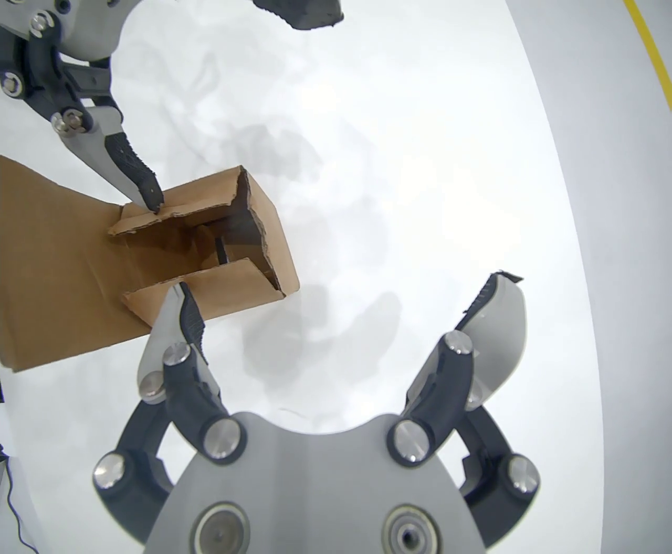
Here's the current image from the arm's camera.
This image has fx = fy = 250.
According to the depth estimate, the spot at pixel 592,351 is 8.7 in from the camera.
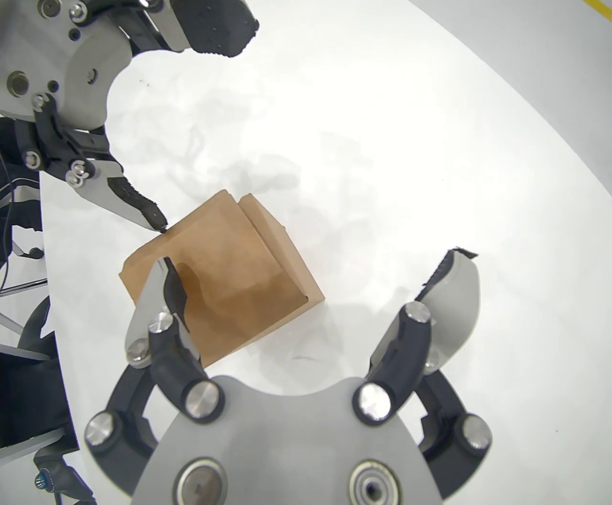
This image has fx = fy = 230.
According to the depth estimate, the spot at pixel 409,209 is 8.1 in from the camera.
